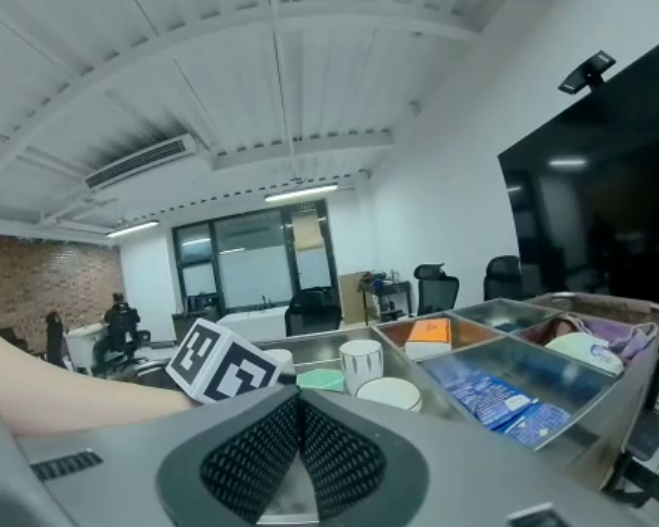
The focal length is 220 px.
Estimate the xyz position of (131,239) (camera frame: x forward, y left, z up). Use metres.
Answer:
(3.670, 4.109, 0.559)

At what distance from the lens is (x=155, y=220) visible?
3.554 meters

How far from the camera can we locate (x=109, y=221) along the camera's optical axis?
3.169 meters

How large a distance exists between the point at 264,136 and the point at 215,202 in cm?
209.8

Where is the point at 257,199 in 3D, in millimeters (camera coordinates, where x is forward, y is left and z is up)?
(4094, 1365, 1246)

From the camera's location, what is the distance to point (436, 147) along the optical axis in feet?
6.823

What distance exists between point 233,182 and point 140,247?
2.508 m

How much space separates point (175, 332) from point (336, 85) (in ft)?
15.360

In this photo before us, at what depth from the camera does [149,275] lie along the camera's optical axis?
373.4 cm

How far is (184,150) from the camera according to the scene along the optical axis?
1.895 metres

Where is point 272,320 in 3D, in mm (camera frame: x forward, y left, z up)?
(3358, 889, -887)

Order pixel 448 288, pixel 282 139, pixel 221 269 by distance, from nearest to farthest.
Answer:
pixel 448 288 → pixel 282 139 → pixel 221 269

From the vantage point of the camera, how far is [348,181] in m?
4.259

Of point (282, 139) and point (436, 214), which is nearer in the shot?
point (436, 214)

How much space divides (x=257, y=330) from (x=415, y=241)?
8.665 ft

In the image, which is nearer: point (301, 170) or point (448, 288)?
point (448, 288)

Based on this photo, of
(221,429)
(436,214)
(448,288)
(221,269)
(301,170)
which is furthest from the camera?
(221,269)

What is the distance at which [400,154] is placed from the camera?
282.2 cm

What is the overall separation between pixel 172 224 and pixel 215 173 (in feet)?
6.565

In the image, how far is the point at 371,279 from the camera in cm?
370.3

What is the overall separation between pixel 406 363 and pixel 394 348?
61 millimetres

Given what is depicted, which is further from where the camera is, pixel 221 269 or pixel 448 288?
pixel 221 269

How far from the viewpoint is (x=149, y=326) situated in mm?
3725
